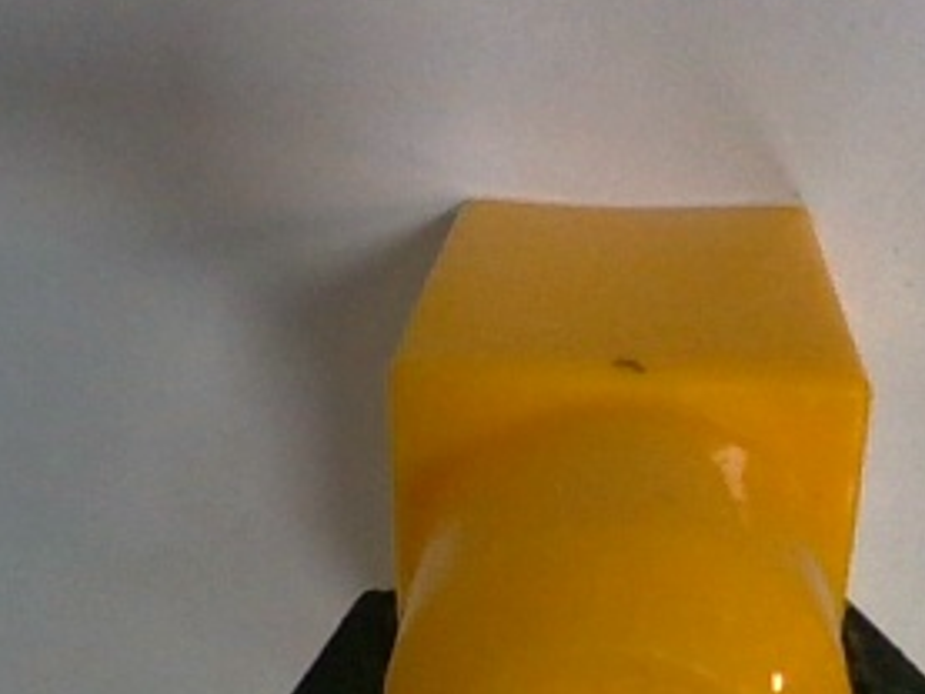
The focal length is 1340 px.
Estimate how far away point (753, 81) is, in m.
0.112
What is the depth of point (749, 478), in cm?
8.6
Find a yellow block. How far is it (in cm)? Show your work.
Pixel: (626, 382)
Edges: (398, 551), (846, 560)
Size in the image = √((846 − 398)² + (560 − 551)²) = 448 px
True size ≈ 3.0 cm
Distance from the camera = focal length × true size / size in the image = 1340 × 3.0 / 448 = 9.0 cm
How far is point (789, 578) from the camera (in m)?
0.075
